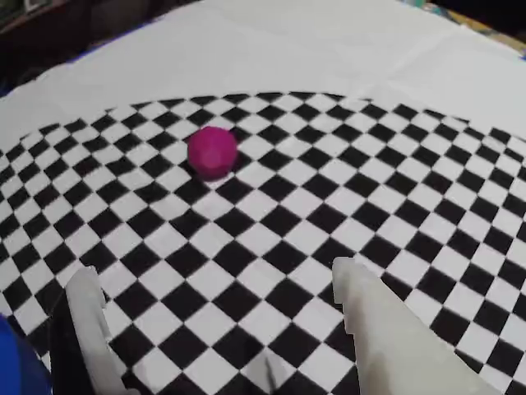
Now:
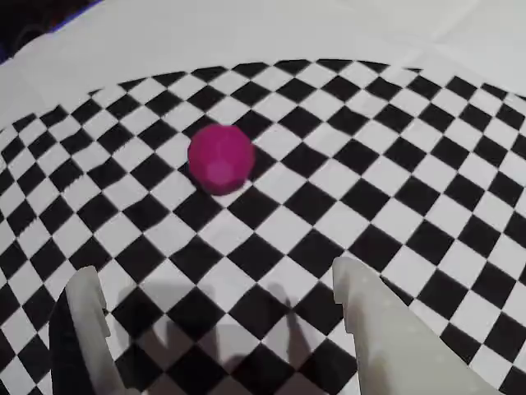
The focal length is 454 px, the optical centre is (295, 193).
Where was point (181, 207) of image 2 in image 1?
[180, 189]
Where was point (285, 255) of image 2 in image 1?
[257, 221]
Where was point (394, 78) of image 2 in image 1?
[350, 106]
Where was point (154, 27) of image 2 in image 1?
[159, 65]
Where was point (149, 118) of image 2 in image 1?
[156, 130]
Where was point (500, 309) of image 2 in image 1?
[431, 264]
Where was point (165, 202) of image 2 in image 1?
[167, 186]
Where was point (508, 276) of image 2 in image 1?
[437, 242]
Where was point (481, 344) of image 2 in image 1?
[414, 288]
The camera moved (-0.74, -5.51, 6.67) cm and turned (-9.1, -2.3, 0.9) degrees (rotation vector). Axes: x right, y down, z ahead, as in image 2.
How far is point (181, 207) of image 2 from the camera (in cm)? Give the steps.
Match in image 1: (180, 189)
Lens distortion: small
Corrected for the turn = (180, 189) rotated by (9.1, 2.3, -0.9) degrees = (197, 118)
Disparity in y = 118 − 207 = -89 px
Pixels from centre = 118 − 193 = -75 px
Depth = (focal length × move down − pixels from centre × move ahead) ÷ disparity = (454 × (-5.51) − (-75) × 6.67) ÷ (-89) = (-2501.54 − (-500.25)) ÷ (-89) = -2001.29 ÷ (-89) = 22.5 cm
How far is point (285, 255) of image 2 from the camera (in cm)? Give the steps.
Match in image 1: (257, 221)
Lens distortion: small
Corrected for the turn = (257, 221) rotated by (9.1, 2.3, -0.9) degrees = (275, 149)
Disparity in y = 149 − 255 = -106 px
Pixels from centre = 149 − 193 = -44 px
Depth = (focal length × move down − pixels from centre × move ahead) ÷ disparity = (454 × (-5.51) − (-44) × 6.67) ÷ (-106) = (-2501.54 − (-293.48)) ÷ (-106) = -2208.06 ÷ (-106) = 20.8 cm
